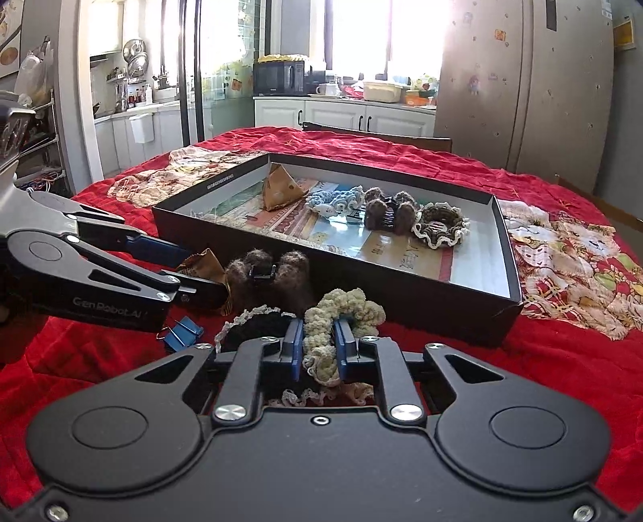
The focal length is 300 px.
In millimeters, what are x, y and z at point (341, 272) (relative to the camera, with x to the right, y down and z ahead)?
(14, 13, 194)

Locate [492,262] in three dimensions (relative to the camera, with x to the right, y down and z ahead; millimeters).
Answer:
(159, 8, 244)

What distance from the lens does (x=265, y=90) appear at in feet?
6.626

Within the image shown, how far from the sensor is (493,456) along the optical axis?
3.7 cm

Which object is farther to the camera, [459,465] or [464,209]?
[464,209]

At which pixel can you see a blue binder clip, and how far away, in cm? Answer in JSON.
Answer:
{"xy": [183, 331], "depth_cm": 16.7}

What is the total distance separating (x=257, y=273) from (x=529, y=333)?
0.666ft

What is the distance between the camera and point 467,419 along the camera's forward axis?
49mm

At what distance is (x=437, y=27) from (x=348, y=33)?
2.341 ft

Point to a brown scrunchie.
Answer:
[440, 225]

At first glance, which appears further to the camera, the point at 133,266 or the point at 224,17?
the point at 224,17

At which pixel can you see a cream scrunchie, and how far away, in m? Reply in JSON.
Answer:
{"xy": [342, 309], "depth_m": 0.154}

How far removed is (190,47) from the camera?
1478 millimetres

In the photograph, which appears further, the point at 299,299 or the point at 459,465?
the point at 299,299

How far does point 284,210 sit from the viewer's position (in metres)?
0.333

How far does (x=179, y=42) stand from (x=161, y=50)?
2074mm

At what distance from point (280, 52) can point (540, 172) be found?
7.138 ft

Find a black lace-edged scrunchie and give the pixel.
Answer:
[257,325]

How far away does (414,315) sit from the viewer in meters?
0.186

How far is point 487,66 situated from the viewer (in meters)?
1.014

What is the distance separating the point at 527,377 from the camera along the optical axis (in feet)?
0.486
